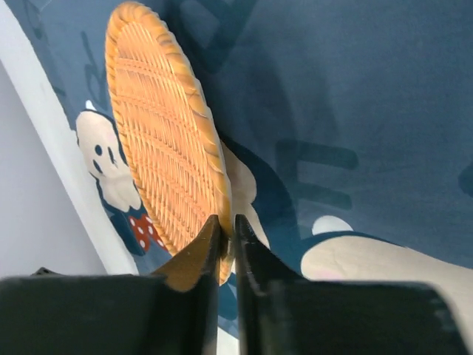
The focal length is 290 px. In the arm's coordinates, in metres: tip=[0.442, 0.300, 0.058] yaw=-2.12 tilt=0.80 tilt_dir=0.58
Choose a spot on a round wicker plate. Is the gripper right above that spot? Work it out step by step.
Round wicker plate: pixel (170, 140)
Spot straight below the gripper: (267, 193)
Offset right in the picture ≈ -0.067 m
Offset up in the picture ≈ 0.018 m
Picture right, in the arm's axes = (cos(yaw), sin(yaw)) = (cos(-2.12), sin(-2.12)) = (-0.522, -0.853)
Picture up, in the arm's axes = (-sin(yaw), cos(yaw)) = (0.853, -0.522)
Move = offset right * picture right + offset up * picture up = -0.067 * (-0.522, -0.853) + 0.018 * (0.853, -0.522) = (0.050, 0.048) m
Target = tip + move = (0.442, 0.300) + (0.050, 0.048) = (0.492, 0.348) m
Distance to move = sqrt(0.050^2 + 0.048^2) = 0.069 m
Lined up (within 0.02 m)? 0.069 >= 0.02, so no
